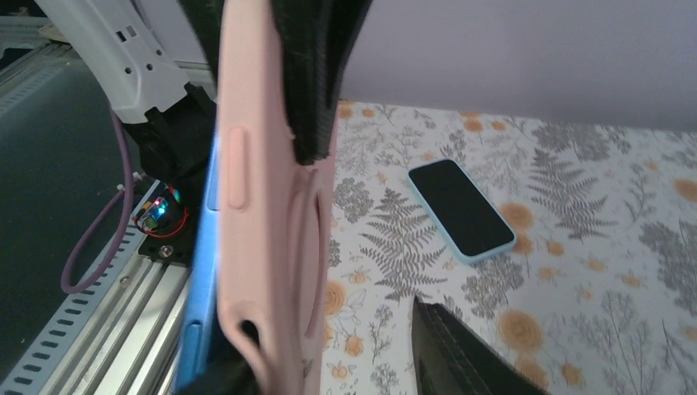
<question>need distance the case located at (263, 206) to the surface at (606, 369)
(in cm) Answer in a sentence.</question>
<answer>The straight-line distance between the case located at (263, 206) and the surface at (606, 369) is 38.5 cm.</answer>
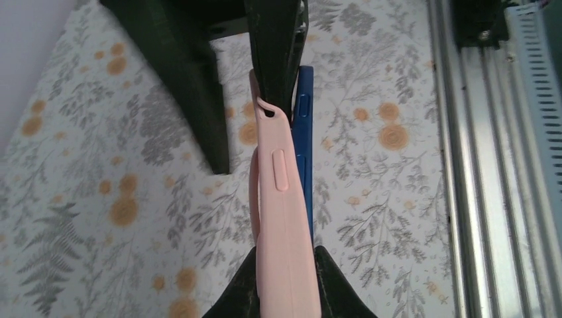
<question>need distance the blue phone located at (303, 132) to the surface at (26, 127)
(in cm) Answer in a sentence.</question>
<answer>The straight-line distance between the blue phone located at (303, 132) and the surface at (26, 127) is 61.1 cm.</answer>
